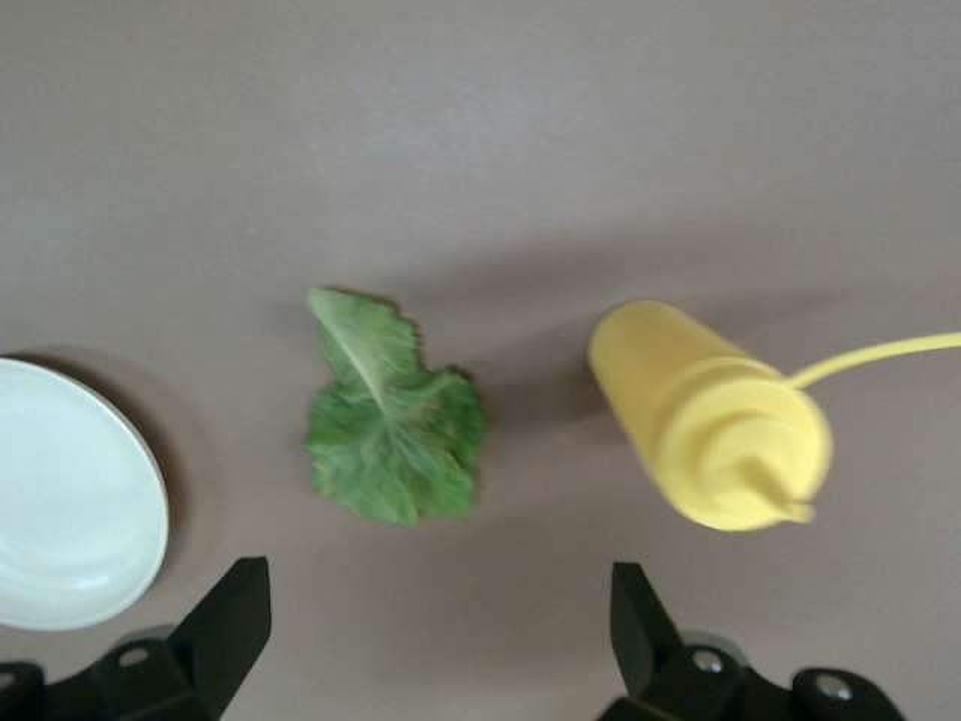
If someone meant to list the yellow squeeze bottle seen at (x=715, y=434) and the lettuce from right to left but mistakenly went left to right, which would they name first, the yellow squeeze bottle seen at (x=715, y=434) or the lettuce?
Answer: the lettuce
Suppose the lettuce is pushed on its right side, camera view. Does it slide toward the yellow squeeze bottle seen at (x=715, y=434)?
Answer: no
